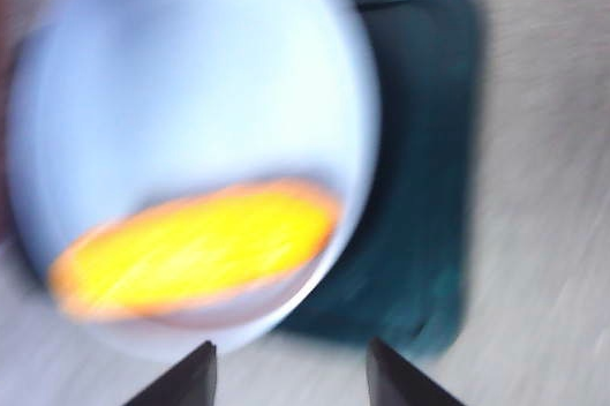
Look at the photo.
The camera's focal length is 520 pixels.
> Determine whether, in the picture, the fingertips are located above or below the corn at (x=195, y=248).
below
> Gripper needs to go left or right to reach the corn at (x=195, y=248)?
left
